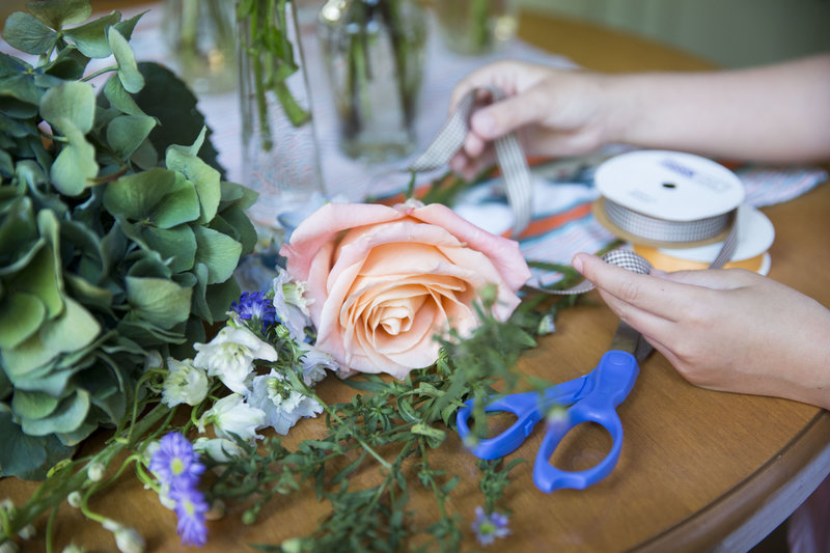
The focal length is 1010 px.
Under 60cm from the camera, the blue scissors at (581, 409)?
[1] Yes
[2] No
1
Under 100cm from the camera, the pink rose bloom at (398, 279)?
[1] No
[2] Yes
2
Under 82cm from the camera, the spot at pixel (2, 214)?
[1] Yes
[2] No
1
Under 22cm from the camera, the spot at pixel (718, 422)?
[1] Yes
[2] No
2
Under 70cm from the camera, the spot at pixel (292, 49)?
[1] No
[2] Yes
2
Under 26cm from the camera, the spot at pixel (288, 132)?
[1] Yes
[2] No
2
